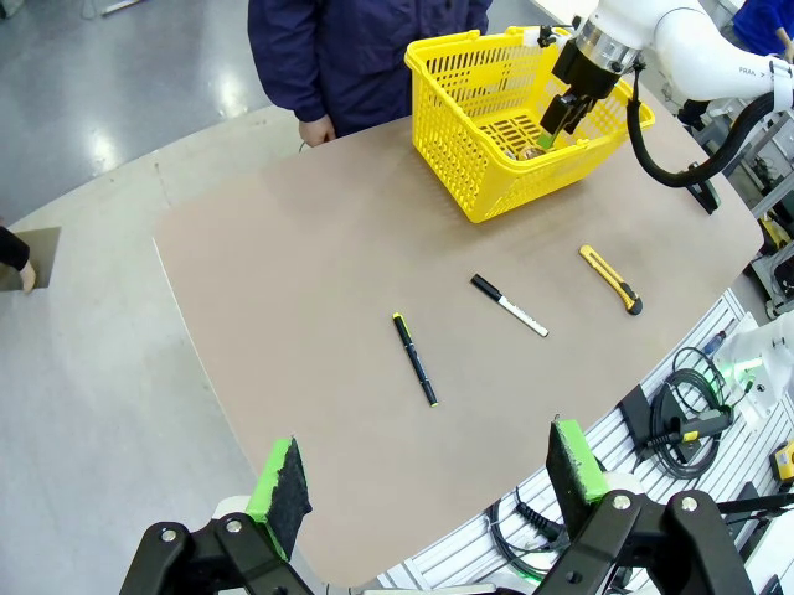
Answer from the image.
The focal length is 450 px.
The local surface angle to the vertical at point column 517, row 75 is 6 deg.
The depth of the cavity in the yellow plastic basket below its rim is 0.18 metres.
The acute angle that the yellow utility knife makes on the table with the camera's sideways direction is 52 deg.
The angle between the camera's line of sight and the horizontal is 65 deg.
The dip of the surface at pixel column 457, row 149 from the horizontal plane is 81 deg.
